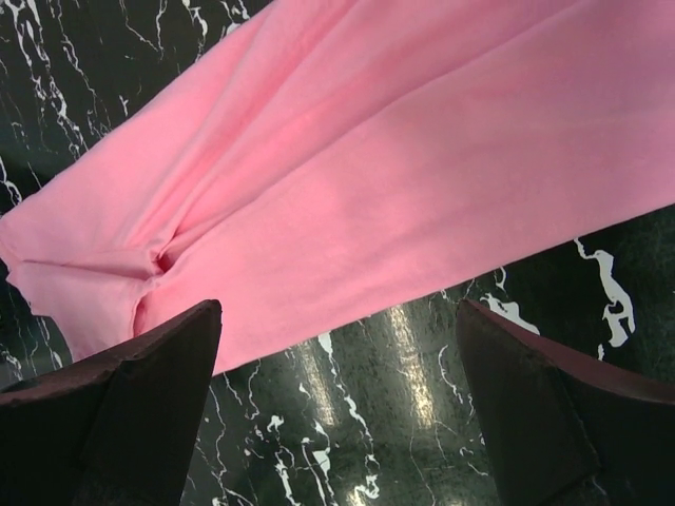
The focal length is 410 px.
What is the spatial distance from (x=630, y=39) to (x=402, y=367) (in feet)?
0.688

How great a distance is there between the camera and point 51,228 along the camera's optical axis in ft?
1.312

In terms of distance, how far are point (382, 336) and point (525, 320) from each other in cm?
9.0

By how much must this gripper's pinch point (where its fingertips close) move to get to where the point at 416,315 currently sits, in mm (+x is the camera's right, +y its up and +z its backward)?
(48, -17, -111)

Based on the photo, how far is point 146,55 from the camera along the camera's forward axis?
30.7 cm

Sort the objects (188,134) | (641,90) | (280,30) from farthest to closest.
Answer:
(188,134) → (280,30) → (641,90)

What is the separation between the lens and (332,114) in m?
0.244

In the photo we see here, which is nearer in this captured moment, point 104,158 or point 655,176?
point 655,176

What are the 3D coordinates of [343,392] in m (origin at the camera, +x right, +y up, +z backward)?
(0.001, -0.098, -0.301)

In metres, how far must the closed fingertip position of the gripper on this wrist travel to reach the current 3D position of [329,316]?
0.136

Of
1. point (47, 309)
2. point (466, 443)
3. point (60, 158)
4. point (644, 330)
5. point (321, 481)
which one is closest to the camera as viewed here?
point (644, 330)

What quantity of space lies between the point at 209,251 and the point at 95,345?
192 mm

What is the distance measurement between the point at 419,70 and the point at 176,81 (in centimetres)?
17.5

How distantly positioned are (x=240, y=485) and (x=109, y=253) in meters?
0.244

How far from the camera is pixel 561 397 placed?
80 mm

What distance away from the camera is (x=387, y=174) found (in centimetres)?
23.9

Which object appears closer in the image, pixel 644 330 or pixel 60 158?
pixel 644 330

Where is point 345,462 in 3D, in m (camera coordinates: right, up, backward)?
(0.003, -0.158, -0.316)

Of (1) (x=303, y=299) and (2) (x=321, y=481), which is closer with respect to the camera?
(1) (x=303, y=299)

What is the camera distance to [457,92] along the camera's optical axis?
20.7cm

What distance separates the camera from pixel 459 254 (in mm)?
234

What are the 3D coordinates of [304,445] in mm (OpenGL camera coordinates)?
(-30, -152, -332)

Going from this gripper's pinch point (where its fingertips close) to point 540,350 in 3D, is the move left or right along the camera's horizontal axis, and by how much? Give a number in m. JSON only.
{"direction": "right", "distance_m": 0.049}

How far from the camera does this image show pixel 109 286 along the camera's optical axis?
34.9 cm

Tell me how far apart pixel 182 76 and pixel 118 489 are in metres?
0.275

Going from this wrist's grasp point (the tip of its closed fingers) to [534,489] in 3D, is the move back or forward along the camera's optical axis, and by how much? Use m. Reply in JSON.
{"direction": "back", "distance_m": 0.057}

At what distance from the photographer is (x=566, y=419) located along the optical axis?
78mm
